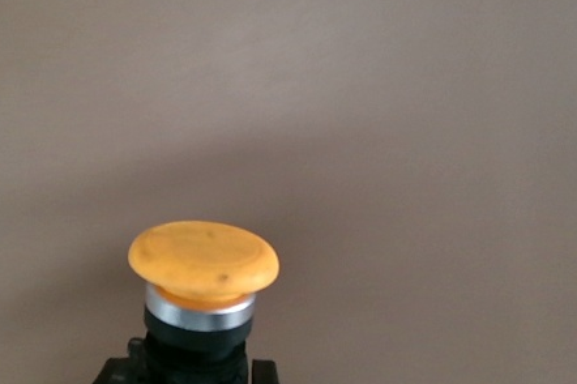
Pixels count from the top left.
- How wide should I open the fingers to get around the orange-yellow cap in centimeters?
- roughly 3.9 cm
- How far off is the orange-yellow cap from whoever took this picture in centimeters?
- roughly 13.1 cm
